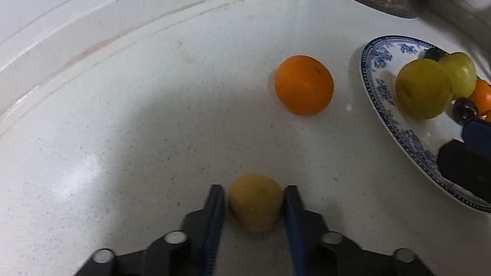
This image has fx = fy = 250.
1. would the small round fruit at [255, 202] be more than 1 cm across
(Y/N)
Y
2. i need the depth for the small round fruit at [255, 202]
Tell me briefly.
The small round fruit at [255, 202] appears at a camera distance of 10.2 cm.
